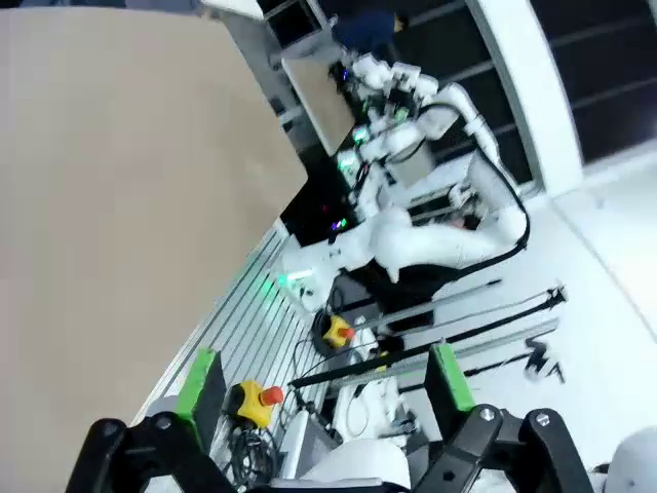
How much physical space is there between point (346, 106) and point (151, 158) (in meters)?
2.476

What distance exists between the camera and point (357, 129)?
2.833 meters

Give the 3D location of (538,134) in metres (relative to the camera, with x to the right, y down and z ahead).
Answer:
(2.437, -1.369, 3.688)

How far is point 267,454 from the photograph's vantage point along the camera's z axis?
733 mm

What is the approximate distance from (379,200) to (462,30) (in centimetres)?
265.8

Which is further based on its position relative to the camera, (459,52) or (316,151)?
(459,52)

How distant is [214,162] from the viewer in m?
0.722

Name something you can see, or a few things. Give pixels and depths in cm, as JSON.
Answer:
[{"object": "beige table", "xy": [112, 205], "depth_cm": 45.2}]

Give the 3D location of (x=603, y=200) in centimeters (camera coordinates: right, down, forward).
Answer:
(289.4, -54.2, 313.9)

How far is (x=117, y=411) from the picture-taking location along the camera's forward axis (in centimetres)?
35.5

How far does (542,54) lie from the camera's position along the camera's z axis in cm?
328.3

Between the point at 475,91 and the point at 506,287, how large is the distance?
2.333 meters

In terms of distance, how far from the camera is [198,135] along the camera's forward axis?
2.299 ft

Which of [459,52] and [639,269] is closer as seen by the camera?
[639,269]

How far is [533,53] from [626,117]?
149.6 cm

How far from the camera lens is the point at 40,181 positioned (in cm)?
34.9

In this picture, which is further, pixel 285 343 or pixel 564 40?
pixel 564 40

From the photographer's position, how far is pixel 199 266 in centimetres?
58.4
